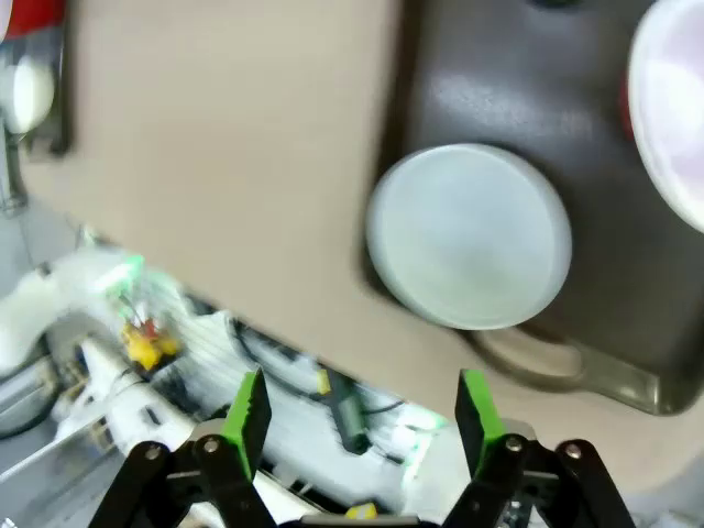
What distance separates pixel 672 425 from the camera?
25.0 cm

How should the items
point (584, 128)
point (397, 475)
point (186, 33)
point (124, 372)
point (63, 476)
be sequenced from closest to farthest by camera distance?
point (584, 128) → point (186, 33) → point (397, 475) → point (124, 372) → point (63, 476)

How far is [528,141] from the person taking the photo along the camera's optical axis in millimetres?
228

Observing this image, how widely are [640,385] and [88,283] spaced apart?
88.7 cm

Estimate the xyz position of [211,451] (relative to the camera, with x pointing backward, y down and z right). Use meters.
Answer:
(-0.094, 0.048, -0.039)

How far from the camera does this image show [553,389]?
0.256 m

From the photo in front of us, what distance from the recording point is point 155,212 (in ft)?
1.410

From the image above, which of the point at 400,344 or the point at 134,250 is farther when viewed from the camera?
the point at 134,250

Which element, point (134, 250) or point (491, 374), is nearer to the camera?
point (491, 374)

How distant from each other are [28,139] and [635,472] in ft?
3.225

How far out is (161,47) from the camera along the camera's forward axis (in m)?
0.322

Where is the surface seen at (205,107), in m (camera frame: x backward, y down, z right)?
(-0.330, -0.154, -0.141)

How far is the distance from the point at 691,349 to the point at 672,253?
0.271 ft

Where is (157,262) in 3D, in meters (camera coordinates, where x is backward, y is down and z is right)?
(-0.471, -0.013, -0.257)

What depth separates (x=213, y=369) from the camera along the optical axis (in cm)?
78.4

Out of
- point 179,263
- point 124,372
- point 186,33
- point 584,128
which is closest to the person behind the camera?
point 584,128

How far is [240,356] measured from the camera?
28.08 inches

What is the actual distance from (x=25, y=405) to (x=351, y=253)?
3229 mm

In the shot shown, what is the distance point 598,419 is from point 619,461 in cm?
6.3

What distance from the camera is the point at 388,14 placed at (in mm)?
231

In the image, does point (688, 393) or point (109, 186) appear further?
point (109, 186)

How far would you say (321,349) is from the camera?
0.396 m

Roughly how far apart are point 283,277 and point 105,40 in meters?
0.365
